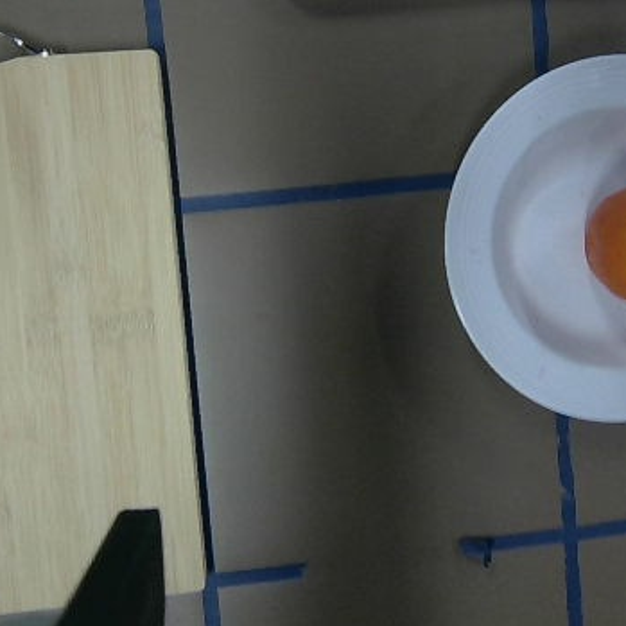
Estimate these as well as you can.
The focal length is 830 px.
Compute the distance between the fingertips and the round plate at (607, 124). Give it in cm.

40.7 cm

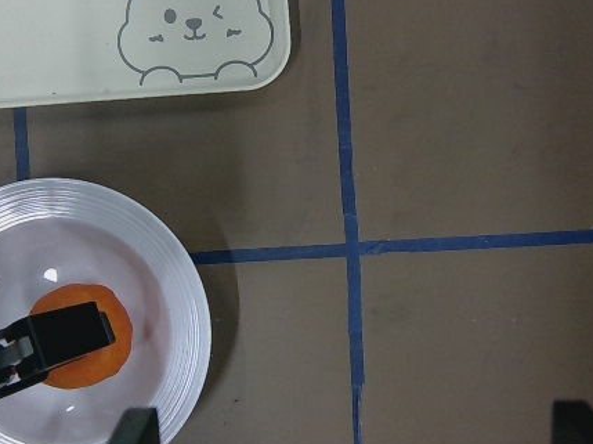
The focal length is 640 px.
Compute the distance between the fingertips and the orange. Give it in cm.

30.9 cm

